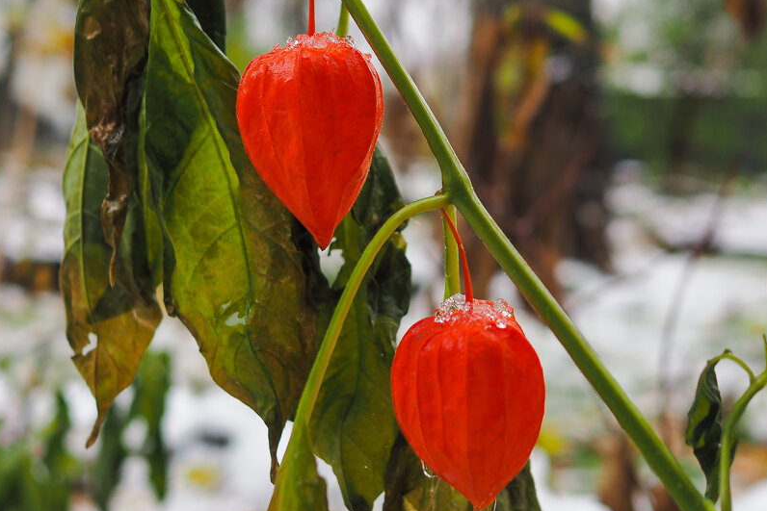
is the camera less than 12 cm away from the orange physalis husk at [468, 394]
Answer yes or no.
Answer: no
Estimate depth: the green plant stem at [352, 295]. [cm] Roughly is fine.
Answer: 25
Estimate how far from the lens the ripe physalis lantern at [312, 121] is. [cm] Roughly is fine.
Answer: 25
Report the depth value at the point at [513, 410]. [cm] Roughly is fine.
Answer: 25
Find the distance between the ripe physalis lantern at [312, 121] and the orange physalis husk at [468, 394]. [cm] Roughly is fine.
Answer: 8
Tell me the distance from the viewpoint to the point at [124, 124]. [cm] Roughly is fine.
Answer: 29
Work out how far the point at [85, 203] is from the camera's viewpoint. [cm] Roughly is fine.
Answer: 30
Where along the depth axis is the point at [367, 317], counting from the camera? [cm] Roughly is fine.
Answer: 29
